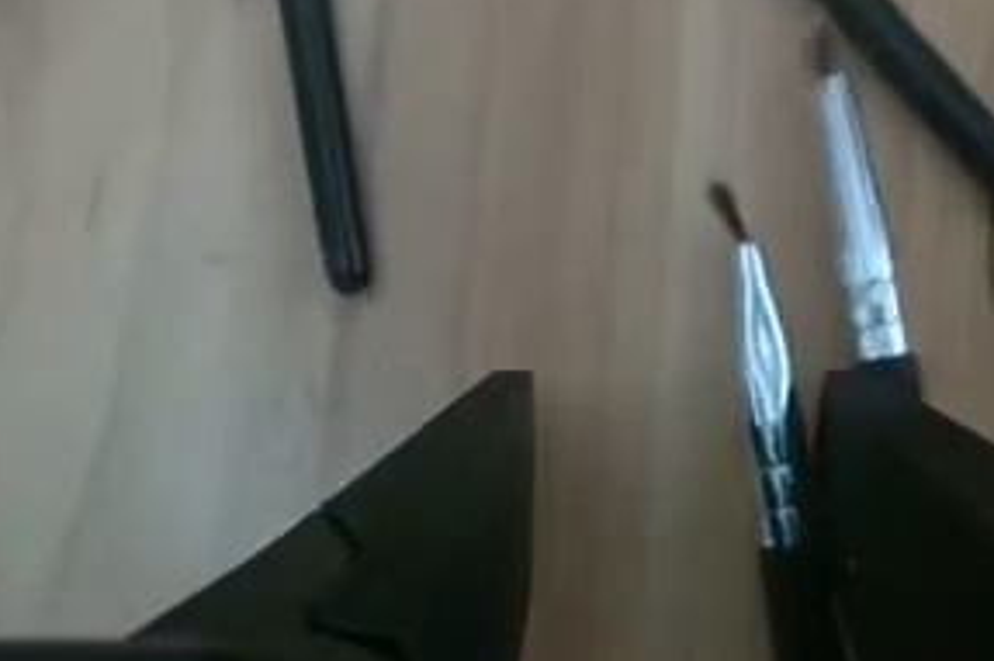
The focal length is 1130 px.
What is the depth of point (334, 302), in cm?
11.6
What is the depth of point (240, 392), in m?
0.114
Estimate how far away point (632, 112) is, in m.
0.120
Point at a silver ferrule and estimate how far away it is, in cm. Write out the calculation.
Location: (853, 195)
Edge pixels: (832, 74), (881, 357)
Size in the image = √((881 − 832)² + (357 − 74)²) = 287 px
Real size ≈ 3.0 cm
Depth = focal length × real size / size in the image = 1130 × 3.0 / 287 = 11.8 cm
